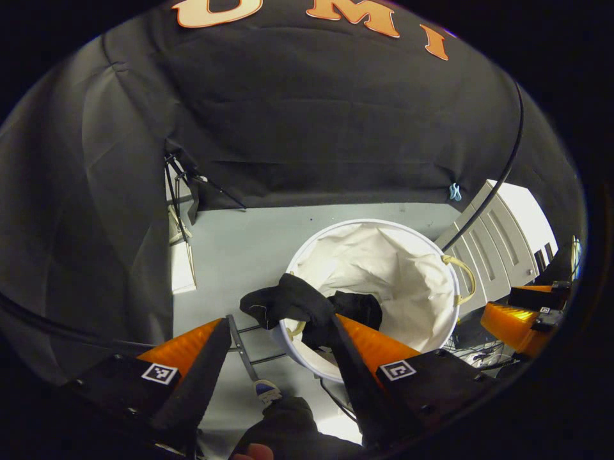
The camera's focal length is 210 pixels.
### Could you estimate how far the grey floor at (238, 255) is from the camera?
About 84cm

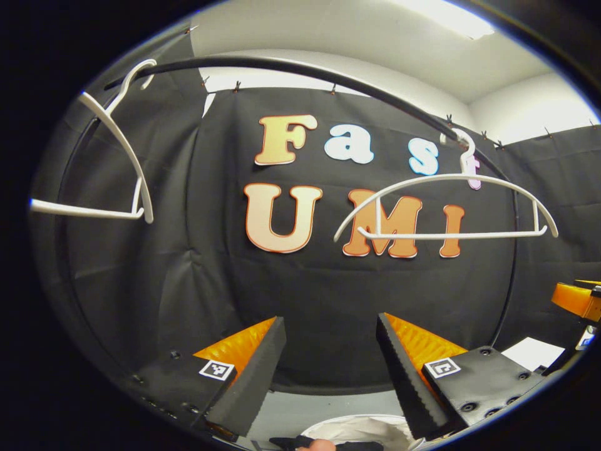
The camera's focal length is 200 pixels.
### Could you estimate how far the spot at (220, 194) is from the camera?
About 88cm

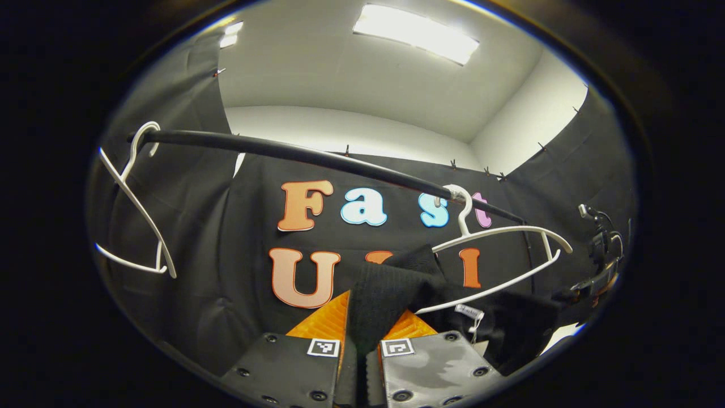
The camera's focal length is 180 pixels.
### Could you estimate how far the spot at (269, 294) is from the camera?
About 68cm

